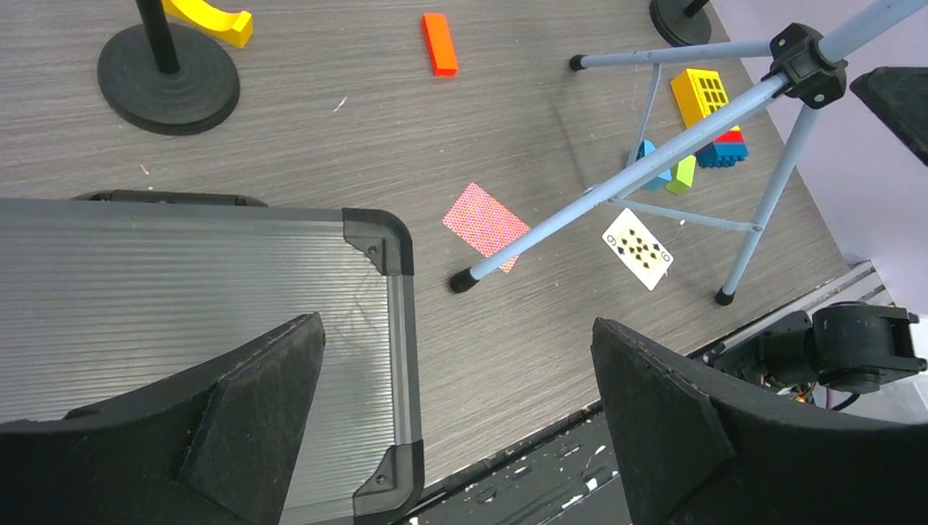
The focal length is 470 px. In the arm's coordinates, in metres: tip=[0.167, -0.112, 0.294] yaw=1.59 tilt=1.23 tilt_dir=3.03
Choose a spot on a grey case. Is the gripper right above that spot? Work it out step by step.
Grey case: pixel (127, 276)
Spot straight below the gripper: (362, 376)
Gap right in the picture ≈ -0.139 m
Gap up in the picture ≈ 0.050 m
Picture right, in the arm's axes = (cos(yaw), sin(yaw)) = (cos(1.59), sin(1.59)) = (-0.019, 1.000)
Picture up, in the arm's axes = (-sin(yaw), cos(yaw)) = (-1.000, -0.019)
Move = gap right * picture right + gap up * picture up = -0.139 * (-0.019, 1.000) + 0.050 * (-1.000, -0.019) = (-0.047, -0.140) m
Goal = tip + move = (0.167, -0.112) + (-0.047, -0.140) = (0.120, -0.252) m
Distance to move = sqrt((-0.047)^2 + (-0.140)^2) = 0.148 m
Lined up (within 0.02 m)? 0.148 >= 0.02, so no
